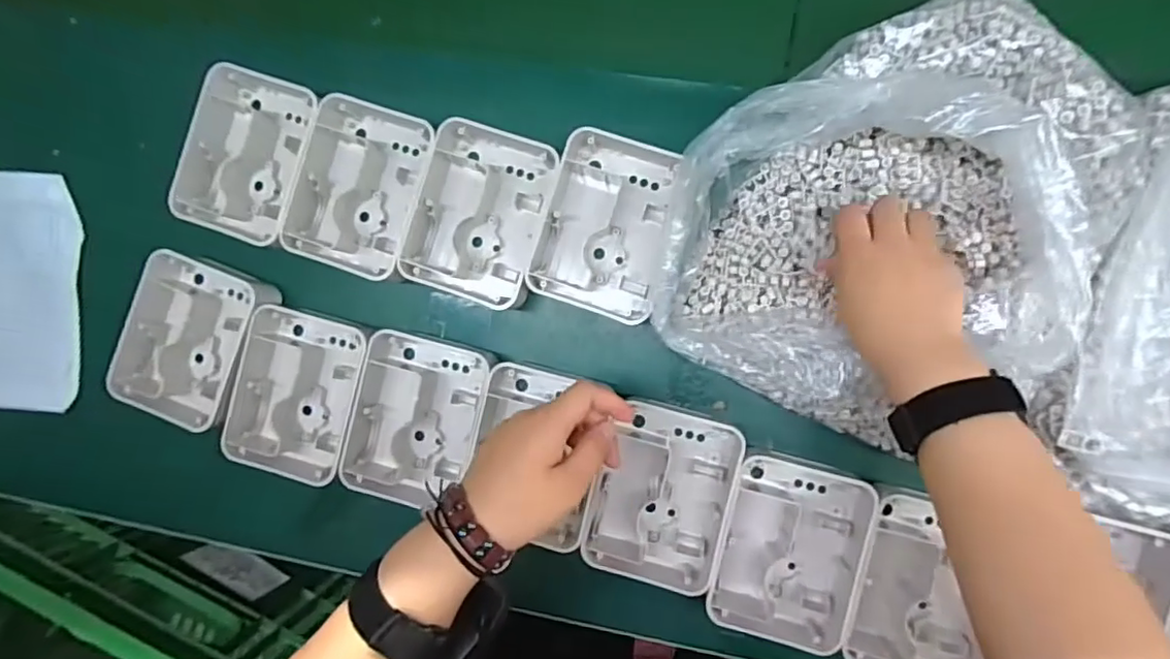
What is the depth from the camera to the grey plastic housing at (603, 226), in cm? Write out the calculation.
Opposite edges: (635, 140), (585, 309)
True span across the view ≈ 13.6 cm
Span in pixels = √((635 − 585)² + (309 − 140)²) = 176 px
Focal length ≈ 620 px
Distance from the camera = focal length × true span ÷ span in pixels = 620 × 13.6 ÷ 176 = 47.9 cm
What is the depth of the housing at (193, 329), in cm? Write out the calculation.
Opposite edges: (219, 264), (157, 416)
True span across the view ≈ 13.6 cm
Span in pixels = √((219 − 157)² + (416 − 264)²) = 164 px
Distance from the camera = focal length × true span ÷ span in pixels = 620 × 13.6 ÷ 164 = 51.4 cm
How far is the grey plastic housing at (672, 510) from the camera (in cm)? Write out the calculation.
Opposite edges: (688, 413), (638, 581)
True span across the view ≈ 13.5 cm
Span in pixels = √((688 − 638)² + (581 − 413)²) = 175 px
Distance from the camera = focal length × true span ÷ span in pixels = 620 × 13.5 ÷ 175 = 47.8 cm
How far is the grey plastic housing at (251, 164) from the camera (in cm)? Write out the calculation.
Opposite edges: (266, 75), (218, 232)
True span across the view ≈ 13.3 cm
Span in pixels = √((266 − 218)² + (232 − 75)²) = 164 px
Distance from the camera = focal length × true span ÷ span in pixels = 620 × 13.3 ÷ 164 = 50.3 cm
